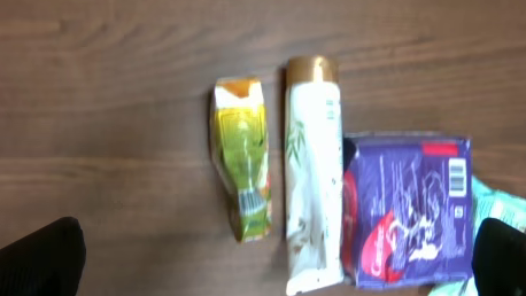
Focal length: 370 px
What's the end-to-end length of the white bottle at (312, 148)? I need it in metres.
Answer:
0.201 metres
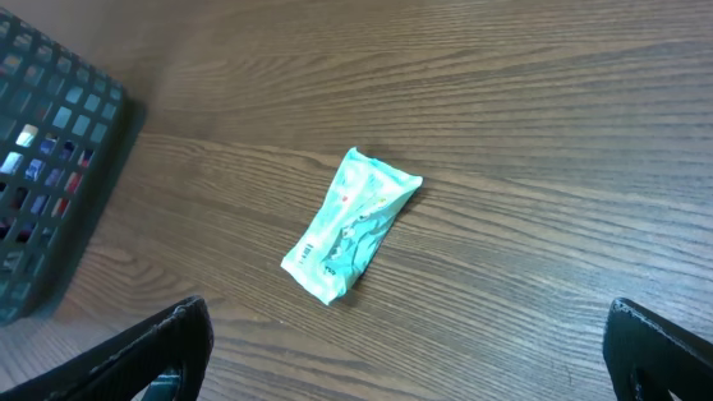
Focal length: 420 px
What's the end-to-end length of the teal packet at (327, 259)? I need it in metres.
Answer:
0.119 metres
